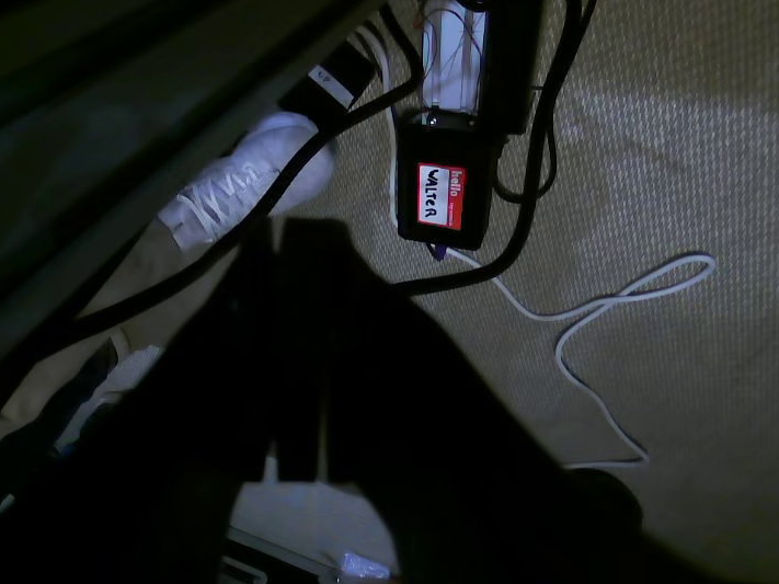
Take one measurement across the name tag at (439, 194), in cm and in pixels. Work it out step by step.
Physical size: about 6.5 cm
Opposite edges: (435, 225), (443, 166)
Apparent size = sqrt((443 - 435)^2 + (225 - 166)^2) = 60 px
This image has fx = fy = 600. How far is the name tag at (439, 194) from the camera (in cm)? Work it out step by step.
Depth = focal length * physical size / apparent size = 600 * 6.5 / 60 = 65.0 cm
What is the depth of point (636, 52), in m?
0.575
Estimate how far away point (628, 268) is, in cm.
72.3
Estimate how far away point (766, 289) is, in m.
0.675
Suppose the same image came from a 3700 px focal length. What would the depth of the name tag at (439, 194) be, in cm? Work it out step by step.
Depth = focal length * physical size / apparent size = 3700 * 6.5 / 60 = 400.8 cm
